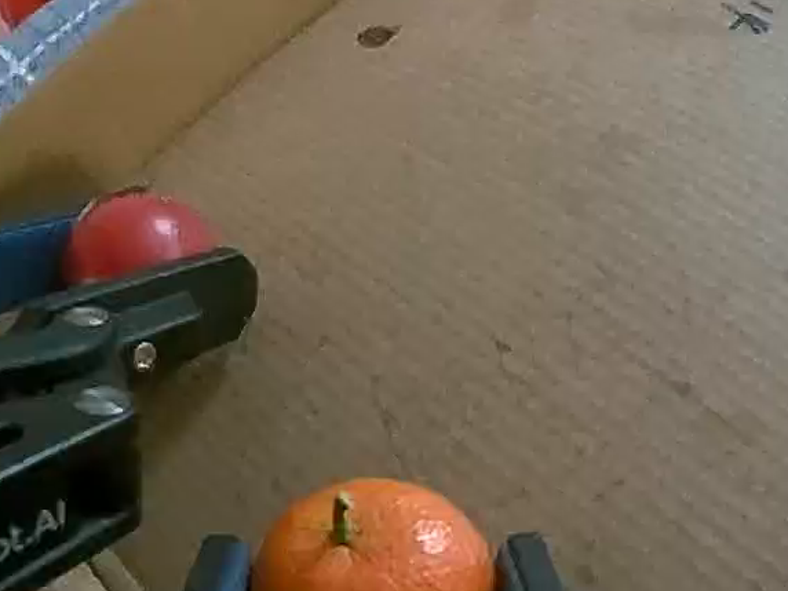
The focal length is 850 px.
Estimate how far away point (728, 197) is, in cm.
15.3
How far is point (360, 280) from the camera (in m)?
0.170
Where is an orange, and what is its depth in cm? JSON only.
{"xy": [372, 582], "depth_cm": 10.2}
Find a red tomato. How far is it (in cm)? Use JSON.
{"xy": [127, 233], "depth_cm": 15.8}
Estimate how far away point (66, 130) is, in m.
0.195
